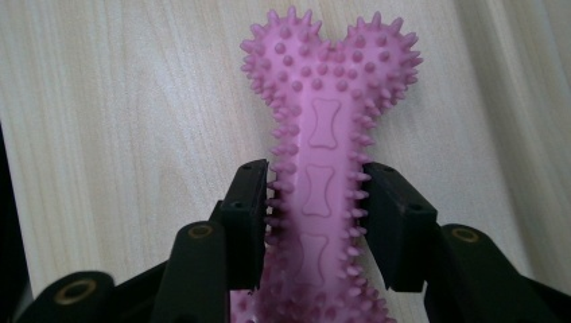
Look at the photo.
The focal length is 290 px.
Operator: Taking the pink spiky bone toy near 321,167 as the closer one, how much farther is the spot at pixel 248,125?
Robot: 4.4cm.
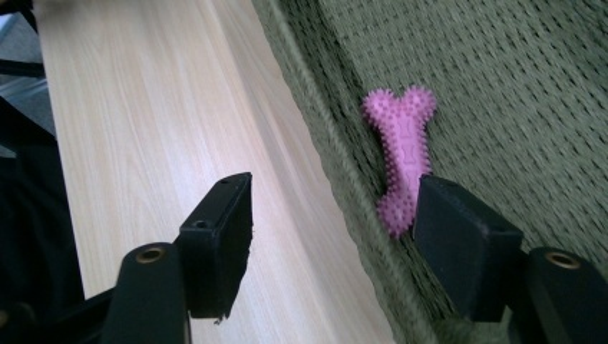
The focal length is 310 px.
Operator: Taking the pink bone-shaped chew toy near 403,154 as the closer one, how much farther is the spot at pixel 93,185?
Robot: 7.1cm.
